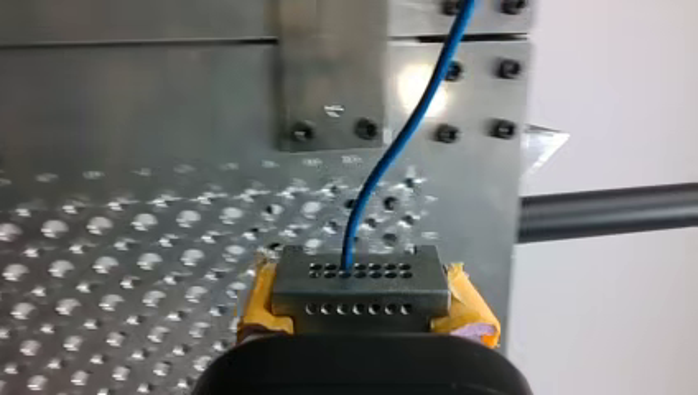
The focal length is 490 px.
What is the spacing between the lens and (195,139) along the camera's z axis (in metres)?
0.231

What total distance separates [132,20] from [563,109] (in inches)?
9.43

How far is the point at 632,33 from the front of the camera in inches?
11.63

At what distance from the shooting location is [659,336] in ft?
1.162

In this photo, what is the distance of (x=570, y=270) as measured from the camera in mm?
324

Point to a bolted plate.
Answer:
(330,74)

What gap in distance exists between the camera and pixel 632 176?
323mm

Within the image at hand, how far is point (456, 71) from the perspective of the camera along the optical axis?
0.788ft

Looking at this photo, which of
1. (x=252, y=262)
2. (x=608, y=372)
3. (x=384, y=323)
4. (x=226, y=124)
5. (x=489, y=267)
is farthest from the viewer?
(x=608, y=372)

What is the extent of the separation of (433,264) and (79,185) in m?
0.181

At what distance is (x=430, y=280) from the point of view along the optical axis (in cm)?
11.7

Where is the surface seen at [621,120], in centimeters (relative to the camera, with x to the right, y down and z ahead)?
(16.9, -5.6, 31.1)

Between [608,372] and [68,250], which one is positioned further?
[608,372]

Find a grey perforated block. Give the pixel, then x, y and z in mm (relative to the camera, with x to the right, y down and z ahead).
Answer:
(325, 280), at (-6, 16, 117)

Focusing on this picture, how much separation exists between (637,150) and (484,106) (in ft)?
0.444

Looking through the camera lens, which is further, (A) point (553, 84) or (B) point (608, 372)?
(B) point (608, 372)

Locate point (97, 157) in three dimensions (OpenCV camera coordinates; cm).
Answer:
(-11.5, -2.5, 22.6)

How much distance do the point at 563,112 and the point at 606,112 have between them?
30 millimetres

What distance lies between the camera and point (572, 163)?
0.312 metres

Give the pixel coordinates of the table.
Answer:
[124, 247]
